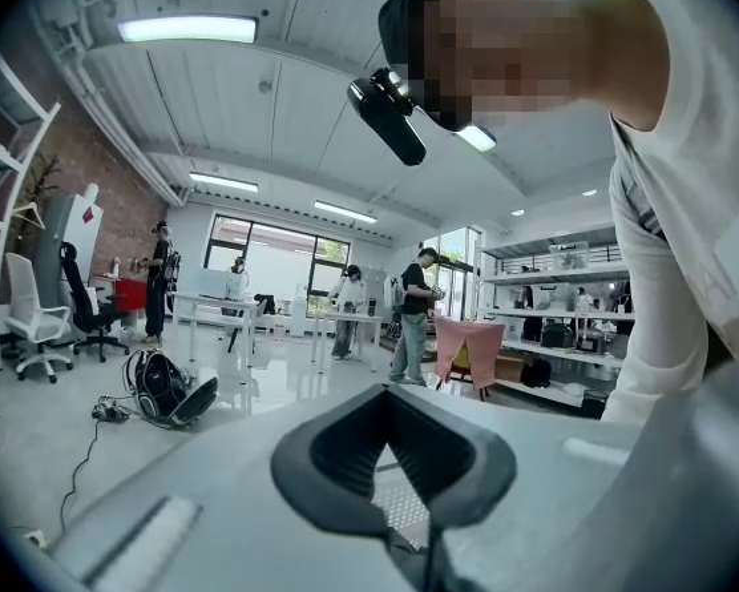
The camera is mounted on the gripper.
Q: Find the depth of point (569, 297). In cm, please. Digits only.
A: 147
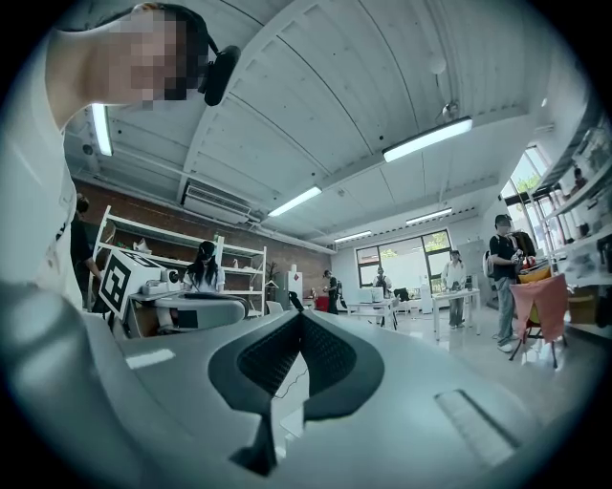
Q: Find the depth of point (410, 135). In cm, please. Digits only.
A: 141
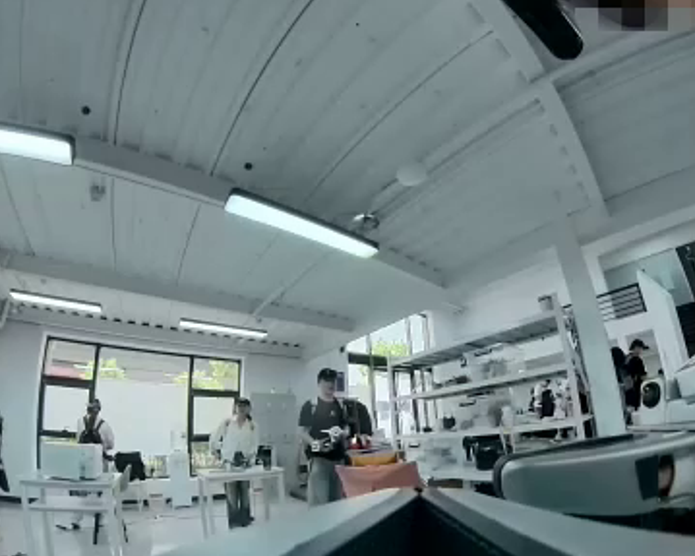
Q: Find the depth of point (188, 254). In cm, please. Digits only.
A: 305
